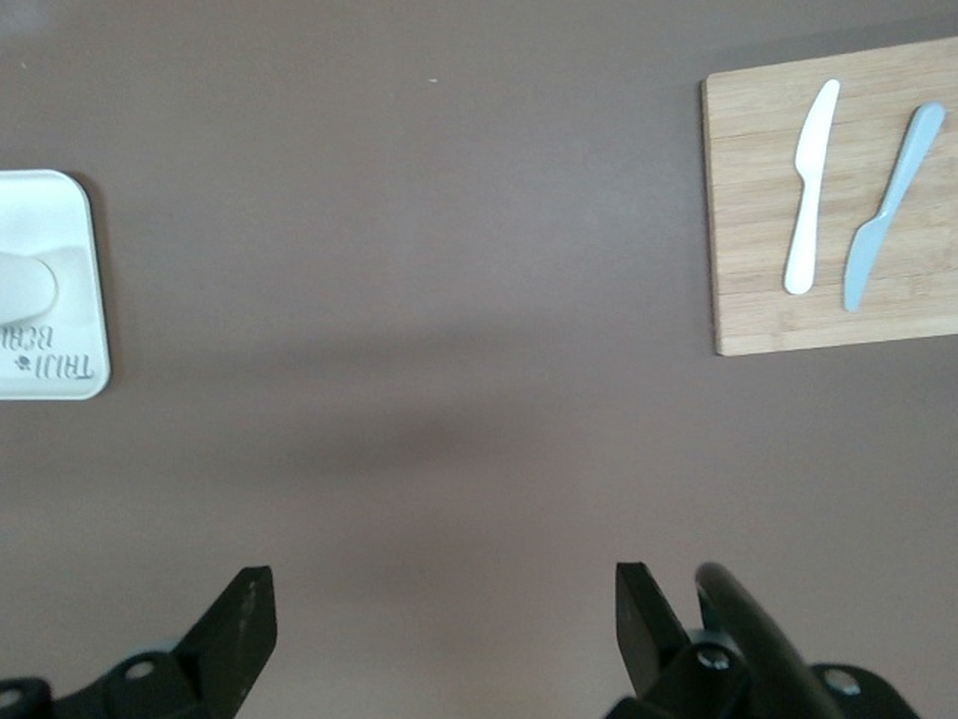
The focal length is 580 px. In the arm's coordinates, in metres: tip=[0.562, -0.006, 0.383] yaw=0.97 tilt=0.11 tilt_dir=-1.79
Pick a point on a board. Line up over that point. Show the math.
Board: at (749, 225)
Spot straight below the gripper: (509, 361)
Gap right in the image ≈ 0.205 m
Gap up in the image ≈ 0.118 m
Image right, in the arm's axes = (cos(yaw), sin(yaw)) = (cos(0.97), sin(0.97)) = (0.565, 0.825)
Image up, in the arm's axes = (-sin(yaw), cos(yaw)) = (-0.825, 0.565)
Move = gap right × image right + gap up × image up = 0.205 × (0.565, 0.825) + 0.118 × (-0.825, 0.565) = (0.018, 0.236) m
Target = tip + move = (0.562, -0.006) + (0.018, 0.236) = (0.580, 0.230) m
Distance to move = √(0.018² + 0.236²) = 0.237 m
Already lined up (within 0.02 m)? 0.237 ≥ 0.02, so no
